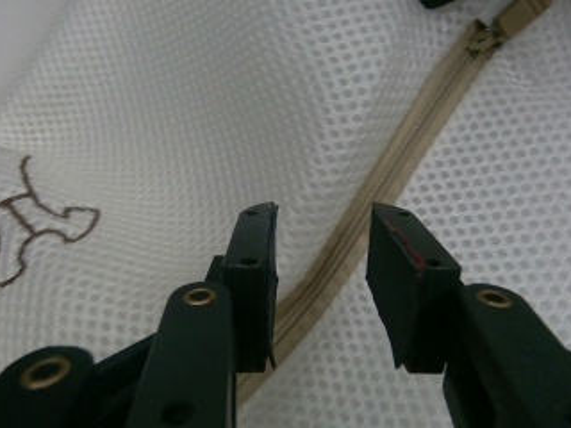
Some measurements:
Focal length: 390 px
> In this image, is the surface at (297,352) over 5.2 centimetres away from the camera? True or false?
true
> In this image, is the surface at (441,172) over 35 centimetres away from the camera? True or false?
false
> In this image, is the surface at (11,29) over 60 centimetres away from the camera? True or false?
false
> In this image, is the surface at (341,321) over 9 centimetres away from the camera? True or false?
true
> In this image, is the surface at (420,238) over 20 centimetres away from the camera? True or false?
false
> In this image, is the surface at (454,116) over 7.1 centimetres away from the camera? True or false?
true
